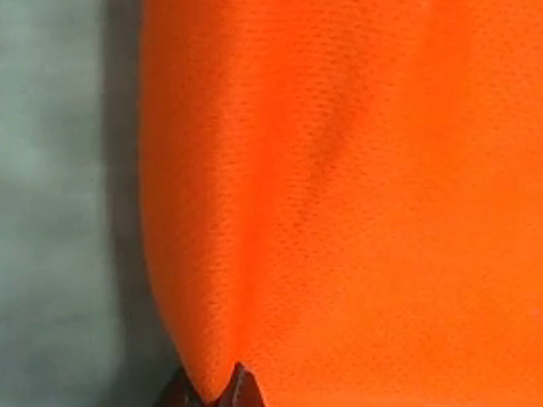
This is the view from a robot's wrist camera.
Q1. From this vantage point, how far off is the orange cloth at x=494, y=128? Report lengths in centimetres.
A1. 15.6 cm

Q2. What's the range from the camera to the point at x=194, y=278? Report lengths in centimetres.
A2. 13.2 cm

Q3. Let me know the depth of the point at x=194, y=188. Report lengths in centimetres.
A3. 12.9 cm

